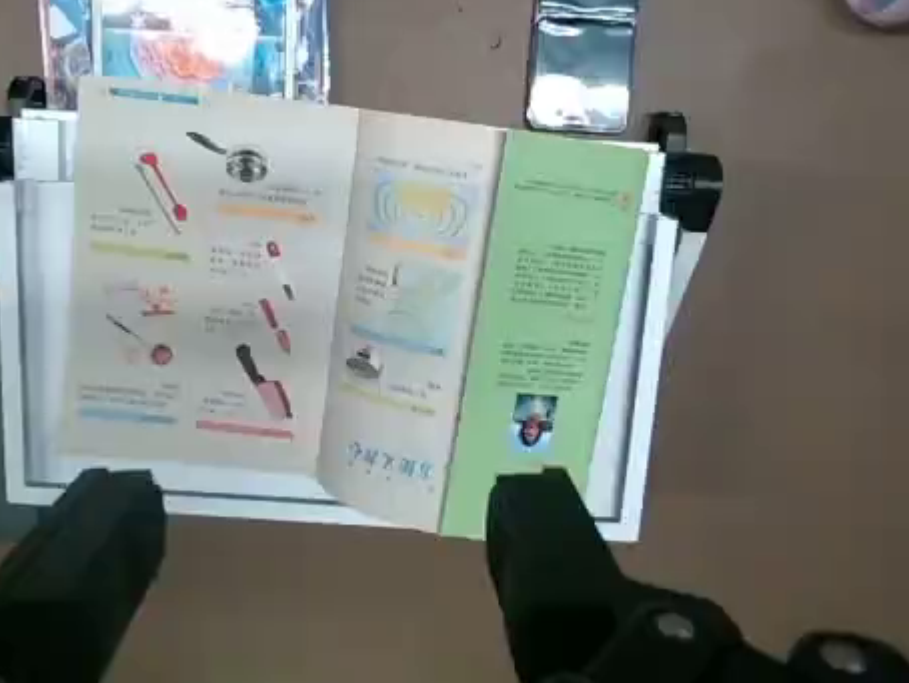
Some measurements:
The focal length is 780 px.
What's the actual width across the book at (363, 301)?
A) 18.6 centimeters
B) 32.6 centimeters
Answer: B
From where this photo was taken, how far away is the book at (363, 301)?
A) 46.2 centimeters
B) 97.7 centimeters
C) 67.2 centimeters
Answer: A
